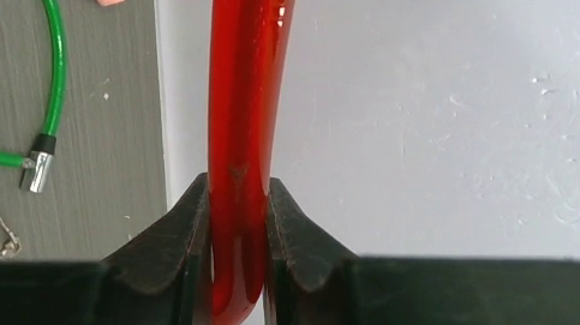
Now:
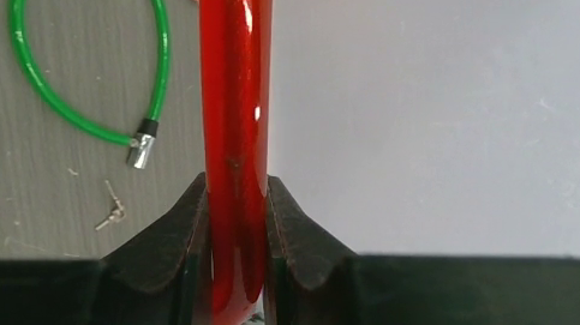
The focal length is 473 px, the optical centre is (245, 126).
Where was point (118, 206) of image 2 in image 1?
[11, 239]
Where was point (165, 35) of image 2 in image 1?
[59, 37]
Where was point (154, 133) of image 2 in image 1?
[51, 150]
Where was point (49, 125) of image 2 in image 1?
out of view
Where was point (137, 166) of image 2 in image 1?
[33, 189]
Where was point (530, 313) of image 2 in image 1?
on the gripper
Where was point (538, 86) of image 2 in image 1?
[447, 83]
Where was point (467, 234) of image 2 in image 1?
[386, 232]
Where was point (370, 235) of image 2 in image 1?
hidden
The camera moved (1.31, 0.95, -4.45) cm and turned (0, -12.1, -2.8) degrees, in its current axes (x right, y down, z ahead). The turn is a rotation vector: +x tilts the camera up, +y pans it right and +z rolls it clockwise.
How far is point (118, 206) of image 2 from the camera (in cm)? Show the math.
Same point in image 1: (11, 239)
Lens distortion: small
With the camera's turn undone = (11, 239) rotated by (0, 12.1, 2.8) degrees = (120, 222)
Disparity in y = 222 - 206 = 16 px
Pixels from centre = 222 - 126 = 96 px
Depth = (focal length * move down - pixels from centre * move ahead) / disparity = (473 * 0.95 - 96 * (-4.45)) / 16 = (449.35 - (-427.2)) / 16 = 876.55 / 16 = 54.8 cm
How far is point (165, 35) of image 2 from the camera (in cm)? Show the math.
Same point in image 1: (59, 37)
Lens distortion: small
With the camera's turn undone = (59, 37) rotated by (0, 12.1, 2.8) degrees = (171, 36)
Disparity in x = 171 - 165 = 6 px, too small to triangulate
Depth ~ 55.5 cm
